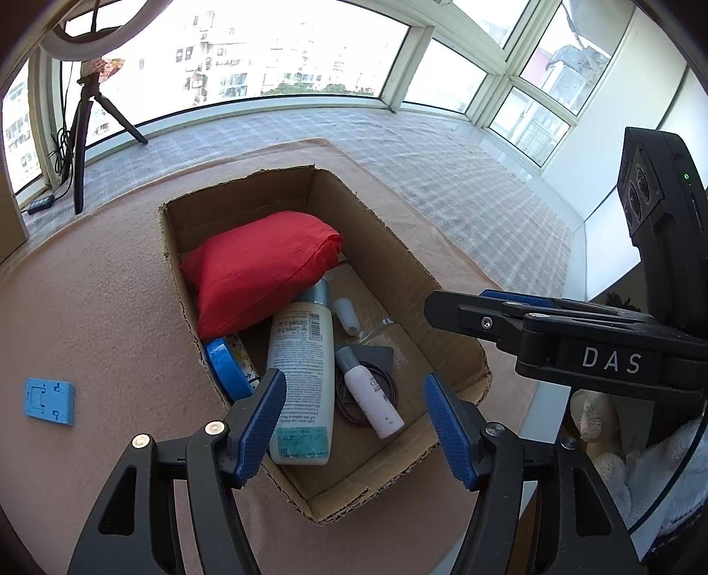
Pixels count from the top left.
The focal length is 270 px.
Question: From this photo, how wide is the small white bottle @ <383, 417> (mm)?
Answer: 20 mm

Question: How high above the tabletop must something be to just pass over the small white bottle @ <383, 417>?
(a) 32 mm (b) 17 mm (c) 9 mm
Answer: a

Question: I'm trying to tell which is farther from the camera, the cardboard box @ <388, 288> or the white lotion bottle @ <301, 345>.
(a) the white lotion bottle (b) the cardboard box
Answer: b

